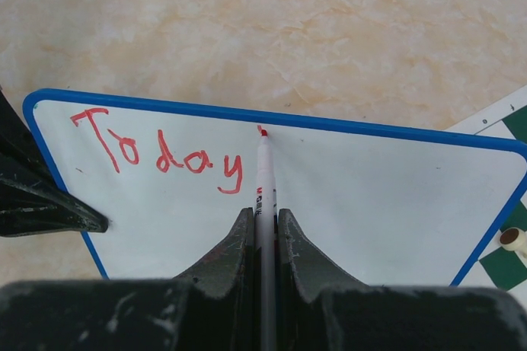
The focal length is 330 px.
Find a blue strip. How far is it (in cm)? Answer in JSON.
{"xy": [57, 95], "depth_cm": 19.2}
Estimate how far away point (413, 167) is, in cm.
19.2
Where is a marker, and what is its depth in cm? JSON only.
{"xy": [266, 185], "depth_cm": 15.1}
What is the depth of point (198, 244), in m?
0.259
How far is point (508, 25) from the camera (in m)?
0.387
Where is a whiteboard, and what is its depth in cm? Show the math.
Pixel: (400, 195)
Edge pixels: (57, 180), (497, 228)
Span in the image = sqrt((497 - 57)^2 + (228 - 180)^2) = 443 px
Real span: about 30.3 cm
Depth = focal length * real span / span in the image = 330 * 30.3 / 443 = 22.6 cm
